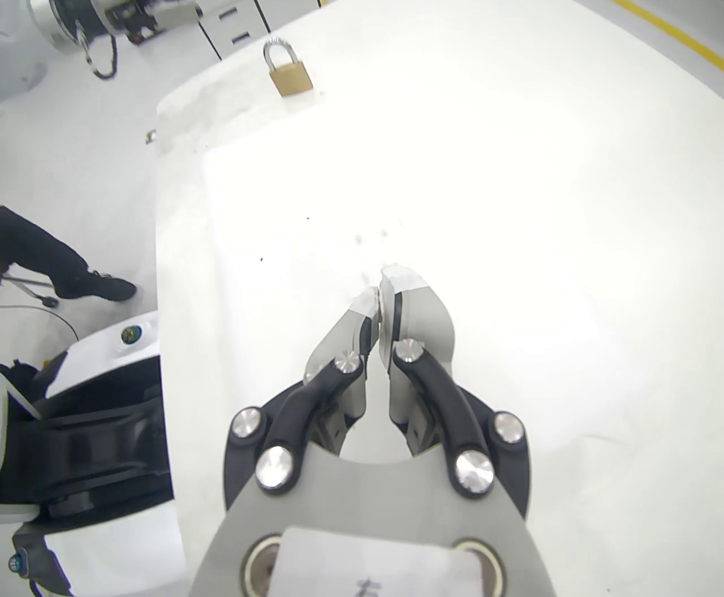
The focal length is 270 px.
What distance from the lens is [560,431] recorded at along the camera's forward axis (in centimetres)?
15.5

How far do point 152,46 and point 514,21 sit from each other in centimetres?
391.4

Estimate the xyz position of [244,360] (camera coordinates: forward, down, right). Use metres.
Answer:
(0.226, 0.061, -0.100)

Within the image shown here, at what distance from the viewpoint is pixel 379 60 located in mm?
328

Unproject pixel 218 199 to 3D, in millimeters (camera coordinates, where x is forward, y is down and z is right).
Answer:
(306, -105, -167)

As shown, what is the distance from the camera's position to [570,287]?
18.2 centimetres

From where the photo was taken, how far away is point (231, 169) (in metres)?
0.32

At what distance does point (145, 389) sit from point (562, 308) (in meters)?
0.88

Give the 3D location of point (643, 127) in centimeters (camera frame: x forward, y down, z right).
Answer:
(20.8, -14.1, 24.5)

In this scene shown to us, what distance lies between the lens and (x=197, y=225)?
30.0 cm

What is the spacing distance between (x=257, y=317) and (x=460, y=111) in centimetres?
28.3

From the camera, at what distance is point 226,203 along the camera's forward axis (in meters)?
0.30

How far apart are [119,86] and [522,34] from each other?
3581mm

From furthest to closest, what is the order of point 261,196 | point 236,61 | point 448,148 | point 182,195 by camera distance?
point 236,61 → point 182,195 → point 261,196 → point 448,148

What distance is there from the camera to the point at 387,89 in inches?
11.94

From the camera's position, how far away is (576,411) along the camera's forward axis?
15.7 cm

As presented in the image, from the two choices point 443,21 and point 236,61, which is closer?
point 443,21

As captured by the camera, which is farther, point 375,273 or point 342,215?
point 342,215

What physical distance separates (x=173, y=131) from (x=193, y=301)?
30.2 centimetres

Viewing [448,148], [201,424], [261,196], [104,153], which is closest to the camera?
[201,424]

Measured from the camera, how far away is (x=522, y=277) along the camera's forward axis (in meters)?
0.19

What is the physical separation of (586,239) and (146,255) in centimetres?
180.8

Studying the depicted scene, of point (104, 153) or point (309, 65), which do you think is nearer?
point (309, 65)
